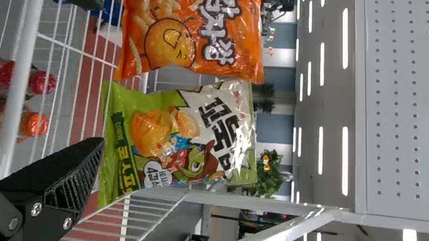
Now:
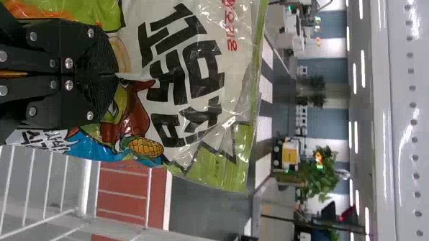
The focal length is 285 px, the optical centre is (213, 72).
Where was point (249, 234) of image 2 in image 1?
[199, 233]
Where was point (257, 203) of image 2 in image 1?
[207, 206]
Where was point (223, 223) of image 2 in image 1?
[175, 223]
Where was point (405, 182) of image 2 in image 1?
[372, 150]
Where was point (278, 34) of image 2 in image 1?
hidden
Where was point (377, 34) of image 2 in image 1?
[359, 56]
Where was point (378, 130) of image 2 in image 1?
[358, 118]
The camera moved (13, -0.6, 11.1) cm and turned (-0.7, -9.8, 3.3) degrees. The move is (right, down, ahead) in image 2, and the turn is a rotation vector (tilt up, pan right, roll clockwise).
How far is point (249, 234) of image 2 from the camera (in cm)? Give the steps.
Same point in image 1: (199, 233)
Lens distortion: small
Corrected for the turn = (199, 233) rotated by (0.7, 9.8, -3.3) degrees = (257, 229)
Parallax in x = 257 - 249 = 8 px, too small to triangulate
Depth by eye ≈ 483.8 cm
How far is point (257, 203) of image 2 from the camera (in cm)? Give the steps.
Same point in image 1: (207, 206)
Lens distortion: small
Corrected for the turn = (207, 206) rotated by (0.7, 9.8, -3.3) degrees = (264, 202)
Parallax in x = 264 - 257 = 7 px, too small to triangulate
Depth by eye ≈ 525.7 cm
